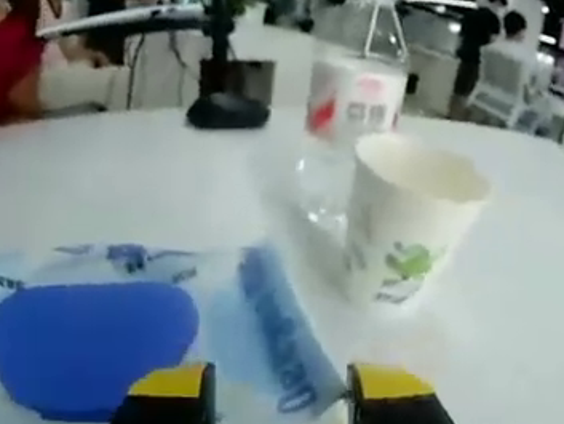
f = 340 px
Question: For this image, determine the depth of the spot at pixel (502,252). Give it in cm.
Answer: 23.0 cm

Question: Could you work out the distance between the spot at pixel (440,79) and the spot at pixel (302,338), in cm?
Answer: 446.4 cm

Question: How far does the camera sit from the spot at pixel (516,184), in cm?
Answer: 35.5 cm

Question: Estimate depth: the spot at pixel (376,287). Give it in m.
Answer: 0.158 m

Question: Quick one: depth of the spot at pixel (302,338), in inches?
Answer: 4.9 in

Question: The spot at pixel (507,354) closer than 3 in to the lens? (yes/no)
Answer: No

